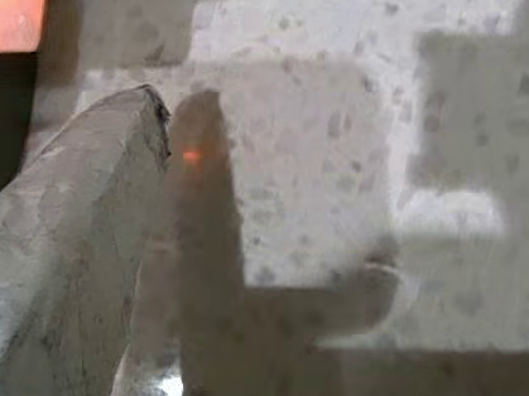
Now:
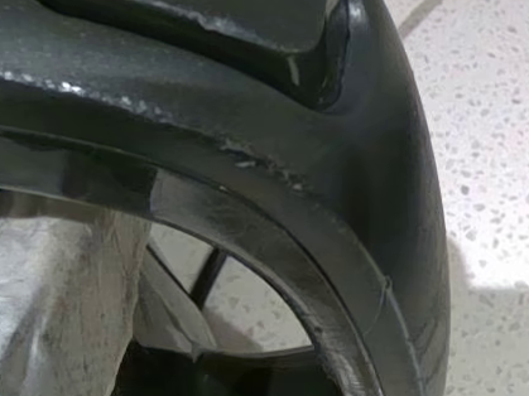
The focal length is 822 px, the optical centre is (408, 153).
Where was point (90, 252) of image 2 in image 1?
on the gripper
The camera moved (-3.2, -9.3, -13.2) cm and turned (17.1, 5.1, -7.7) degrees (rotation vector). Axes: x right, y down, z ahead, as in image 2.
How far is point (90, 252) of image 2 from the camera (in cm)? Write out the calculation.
Same point in image 1: it moves with the camera, so can't triangulate
Depth ≈ 9.6 cm
